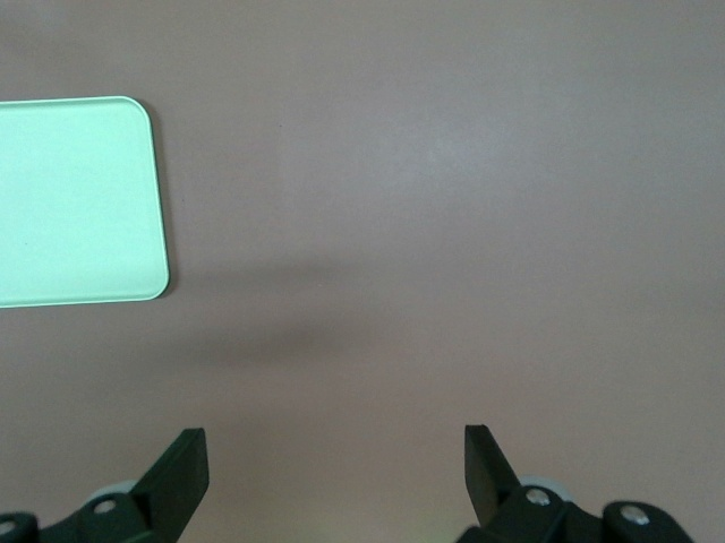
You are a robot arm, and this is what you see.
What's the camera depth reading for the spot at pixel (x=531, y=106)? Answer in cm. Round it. Around 56 centimeters.
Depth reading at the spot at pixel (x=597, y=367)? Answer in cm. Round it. Around 62 centimeters.
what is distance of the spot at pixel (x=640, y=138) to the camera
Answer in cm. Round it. Around 57 centimeters.
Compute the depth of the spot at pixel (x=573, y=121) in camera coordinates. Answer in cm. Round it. Around 56 centimeters.
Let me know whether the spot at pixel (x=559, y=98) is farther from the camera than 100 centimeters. No.
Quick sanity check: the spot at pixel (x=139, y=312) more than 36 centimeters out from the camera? Yes.
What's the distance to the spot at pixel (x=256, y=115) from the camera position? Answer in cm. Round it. Around 56 centimeters.
